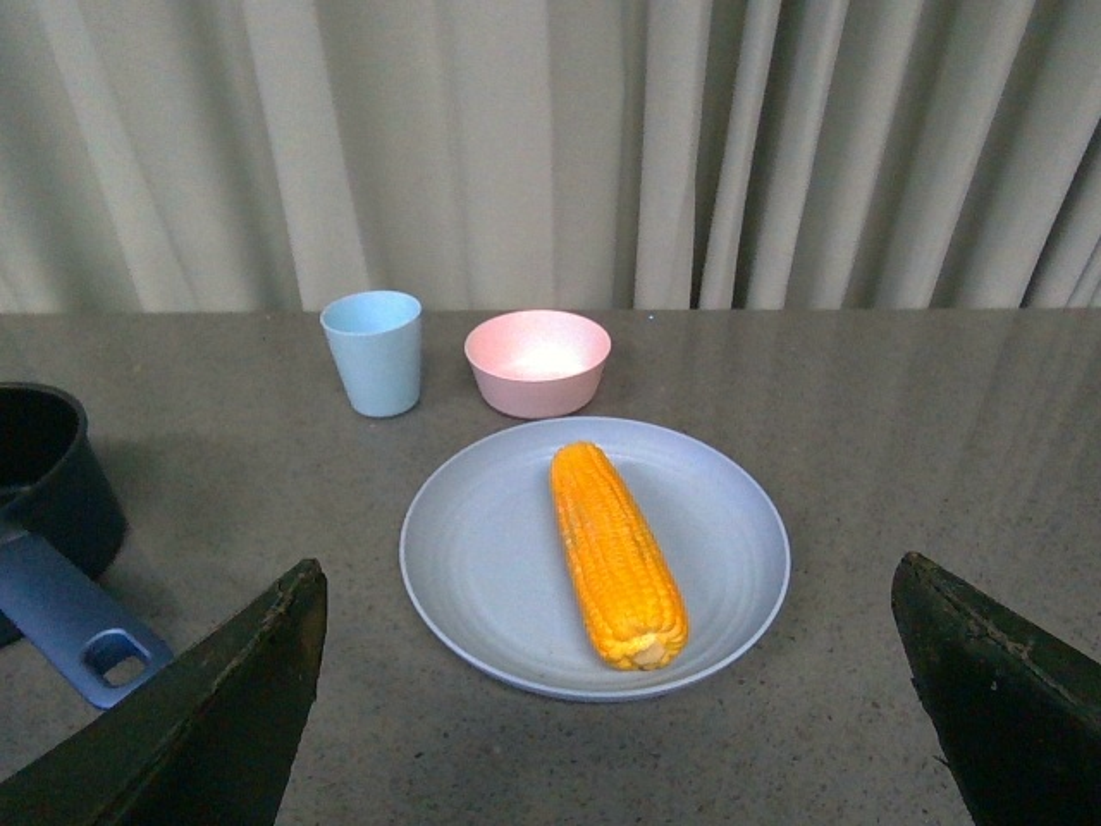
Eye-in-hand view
> Please tell me the depth of the corn as seen from the camera. In cm, please.
33.1
> The corn: how wide, in cm?
4.8
